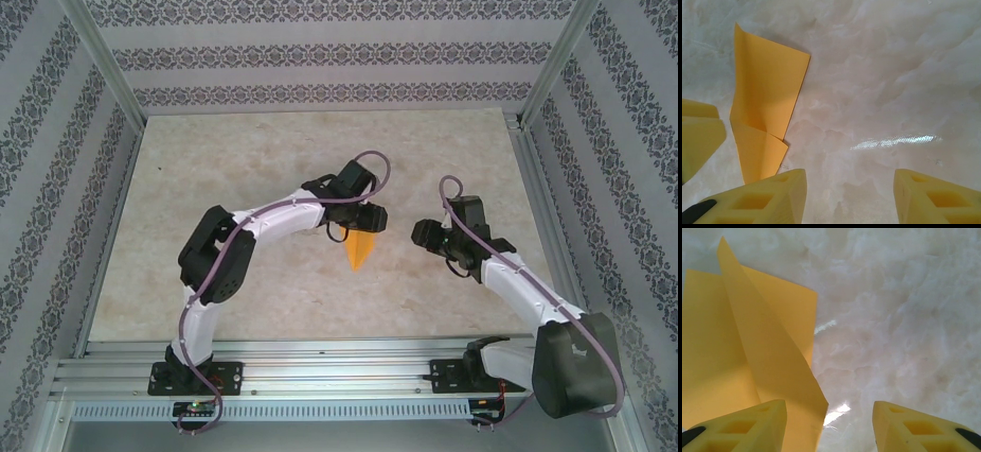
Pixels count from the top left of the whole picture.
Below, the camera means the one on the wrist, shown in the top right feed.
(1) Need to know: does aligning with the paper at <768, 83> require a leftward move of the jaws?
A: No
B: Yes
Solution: B
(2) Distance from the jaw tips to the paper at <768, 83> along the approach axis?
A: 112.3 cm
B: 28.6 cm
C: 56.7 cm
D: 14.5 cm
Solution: D
